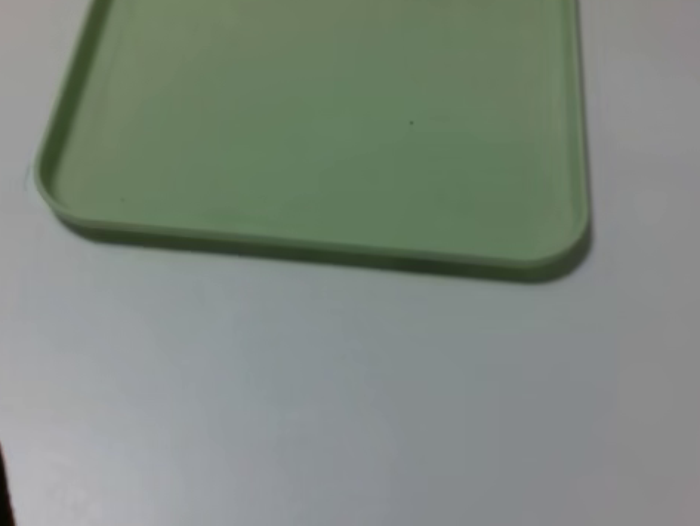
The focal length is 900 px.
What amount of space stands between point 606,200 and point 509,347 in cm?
9.8

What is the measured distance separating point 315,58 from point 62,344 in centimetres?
20.4

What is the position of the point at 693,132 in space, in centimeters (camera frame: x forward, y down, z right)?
(47.2, -6.7, 17.7)

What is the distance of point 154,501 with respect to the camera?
0.362 meters

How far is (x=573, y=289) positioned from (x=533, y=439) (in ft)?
0.254

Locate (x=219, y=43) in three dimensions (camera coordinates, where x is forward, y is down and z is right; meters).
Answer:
(0.493, -0.120, -0.072)

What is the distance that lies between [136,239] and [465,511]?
19.5 centimetres

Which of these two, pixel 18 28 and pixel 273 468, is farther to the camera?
pixel 18 28

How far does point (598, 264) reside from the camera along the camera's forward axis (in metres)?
0.428

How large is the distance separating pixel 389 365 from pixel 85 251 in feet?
0.504

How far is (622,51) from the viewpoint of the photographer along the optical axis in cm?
50.2

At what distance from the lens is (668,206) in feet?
1.467

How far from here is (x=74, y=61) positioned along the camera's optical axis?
474mm

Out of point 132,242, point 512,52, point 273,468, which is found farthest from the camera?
point 512,52

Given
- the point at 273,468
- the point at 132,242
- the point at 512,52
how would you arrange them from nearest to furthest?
the point at 273,468 → the point at 132,242 → the point at 512,52

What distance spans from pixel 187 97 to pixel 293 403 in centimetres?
18.2

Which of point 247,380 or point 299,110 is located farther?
point 299,110

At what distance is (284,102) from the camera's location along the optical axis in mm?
472

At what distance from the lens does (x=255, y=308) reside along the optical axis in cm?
41.0

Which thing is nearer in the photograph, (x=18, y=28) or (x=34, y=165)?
(x=34, y=165)

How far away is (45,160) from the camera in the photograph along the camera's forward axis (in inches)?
17.39

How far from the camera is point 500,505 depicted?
36.6 cm

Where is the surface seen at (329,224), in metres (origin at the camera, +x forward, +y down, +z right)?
(0.432, -0.019, -0.010)
